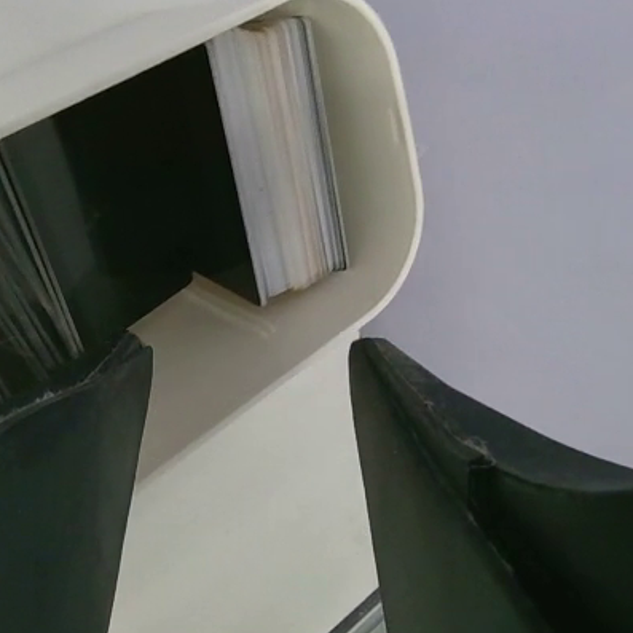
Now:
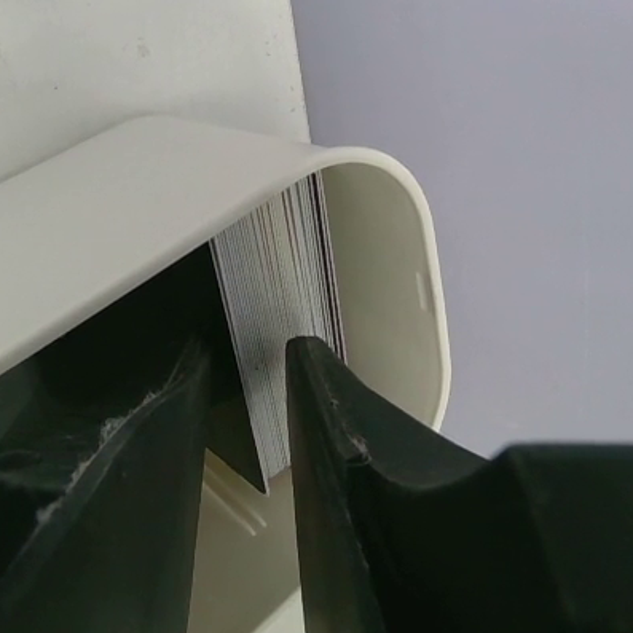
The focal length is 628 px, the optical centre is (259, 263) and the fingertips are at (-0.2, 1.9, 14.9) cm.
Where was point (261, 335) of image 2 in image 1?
[262, 156]
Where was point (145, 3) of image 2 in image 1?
out of view
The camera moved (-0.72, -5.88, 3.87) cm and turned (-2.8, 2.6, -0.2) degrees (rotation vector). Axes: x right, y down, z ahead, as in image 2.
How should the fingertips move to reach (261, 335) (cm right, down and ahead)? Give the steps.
Same point in image 1: (262, 156)
Lens distortion: small
With the camera's turn undone = (262, 156) rotated by (2.8, -2.6, 0.2) degrees = (234, 124)
Parallax in y = 124 - 335 = -211 px
Pixels from centre = 124 - 263 = -139 px
Depth = (focal length · move down - pixels from centre · move ahead) / parallax = (628 · (-5.88) - (-139) · 3.87) / (-211) = (-3692.64 - (-537.93)) / (-211) = -3154.71 / (-211) = 15.0 cm
Right of the camera = (x - centre x) · depth / focal length = (261 - 259) · 15.0 / 628 = 0.0 cm
Down from the camera = (y - centre y) · depth / focal length = (335 - 263) · 15.0 / 628 = 1.7 cm
Offset = (right, down, depth) - fingertips = (0.0, 1.7, 15.0) - (-0.2, 1.9, 14.9) = (0.2, -0.2, 0.1) cm
Is that point where the fingertips would close? yes
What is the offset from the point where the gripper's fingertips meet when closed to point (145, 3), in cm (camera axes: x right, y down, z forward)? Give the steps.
Same point in image 1: out of view, so can't triangulate
Depth by eye ≈ 16.7 cm
Right of the camera = (x - centre x) · depth / focal length = (145 - 259) · 16.7 / 628 = -3.0 cm
Down from the camera = (y - centre y) · depth / focal length = (3 - 263) · 16.7 / 628 = -6.9 cm
Offset = (right, down, depth) - fingertips = (-3.0, -6.9, 16.7) - (-0.2, 1.9, 14.9) = (-2.8, -8.8, 1.8) cm
Is that point where the fingertips would close? no
